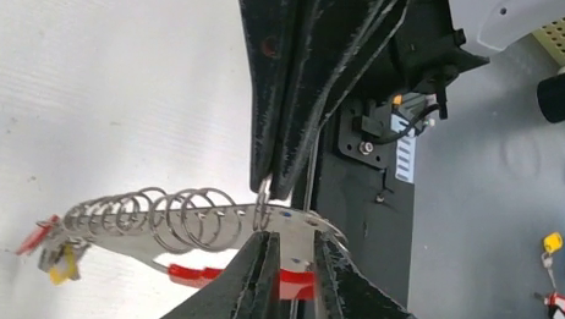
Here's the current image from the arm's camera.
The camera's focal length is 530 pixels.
How far does the camera sit from the surface at x=550, y=230?
Answer: Its depth is about 73 cm.
Relative to the camera, is the surface at x=140, y=125 farther off than the surface at x=471, y=285? True or false?
Answer: False.
Which is further into the scene, the surface at x=483, y=252 or the surface at x=396, y=298?
Answer: The surface at x=483, y=252 is the farther one.
I need to know which of the surface at x=519, y=114 and the surface at x=258, y=292 is farther from the camera.
Answer: The more distant is the surface at x=519, y=114.
